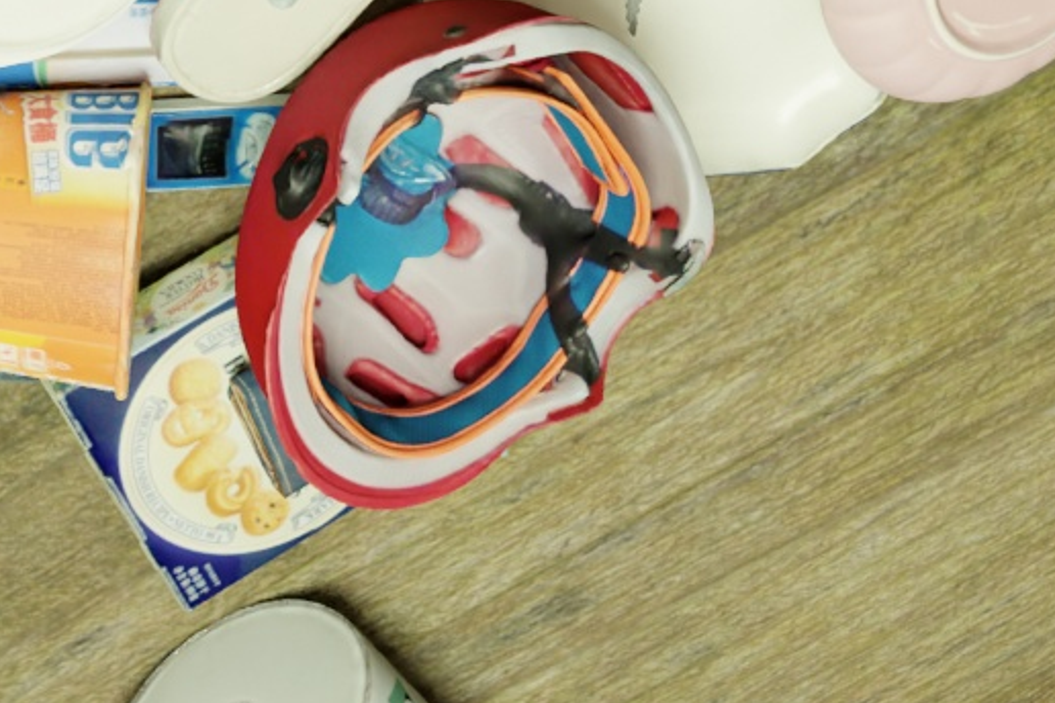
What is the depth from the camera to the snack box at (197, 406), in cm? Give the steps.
Edges: (140, 294), (295, 546)
Actual size across the line of sight ≈ 16.1 cm
Apparent size = √((295 − 140)² + (546 − 294)²) = 296 px
Focal length ≈ 1880 px
Distance from the camera = focal length × actual size ÷ apparent size = 1880 × 16.1 ÷ 296 = 102.3 cm
